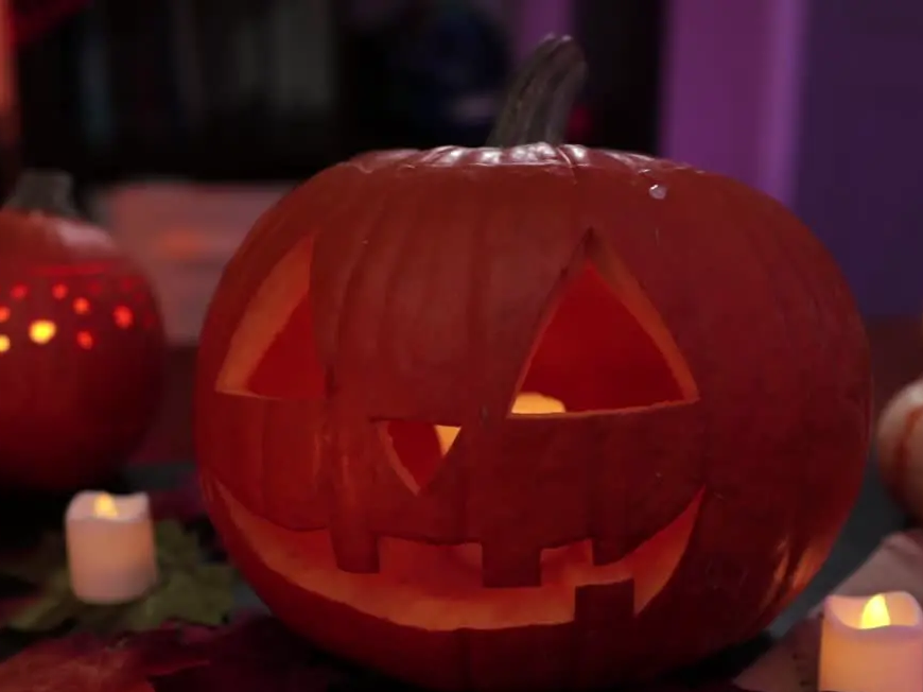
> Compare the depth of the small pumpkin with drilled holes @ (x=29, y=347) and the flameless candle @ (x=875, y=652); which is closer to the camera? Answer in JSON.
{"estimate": "flameless candle"}
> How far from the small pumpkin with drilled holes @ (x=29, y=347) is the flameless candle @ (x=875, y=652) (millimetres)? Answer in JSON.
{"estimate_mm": 453}
